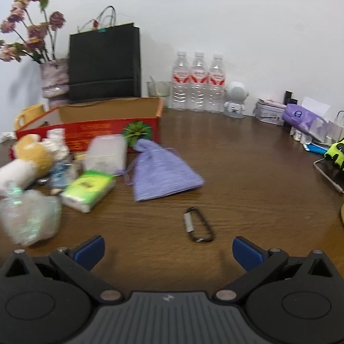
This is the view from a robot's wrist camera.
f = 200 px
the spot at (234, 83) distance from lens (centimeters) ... 62.3
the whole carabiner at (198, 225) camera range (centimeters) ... 21.8
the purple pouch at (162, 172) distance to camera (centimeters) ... 27.4
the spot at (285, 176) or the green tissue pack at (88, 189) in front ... green tissue pack at (88, 189)
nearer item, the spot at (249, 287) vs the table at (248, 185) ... spot at (249, 287)
